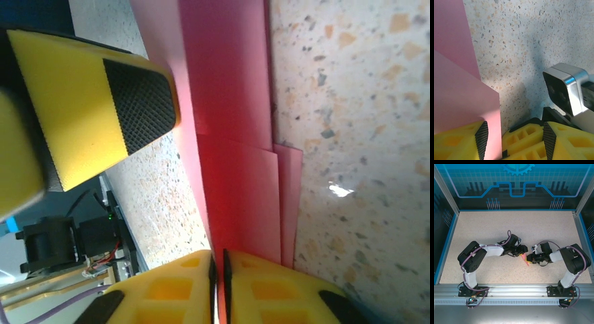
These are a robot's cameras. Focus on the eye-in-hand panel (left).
**Sideways distance, fingertips to the paper at (235, 134) (centimetres)?**
The horizontal offset in the image from the tool tip to the paper at (235, 134) is 0.4cm right.

**Can you tell how far the paper at (235, 134) is from the camera (centimetres)?**
The distance from the camera to the paper at (235, 134) is 7.3cm.

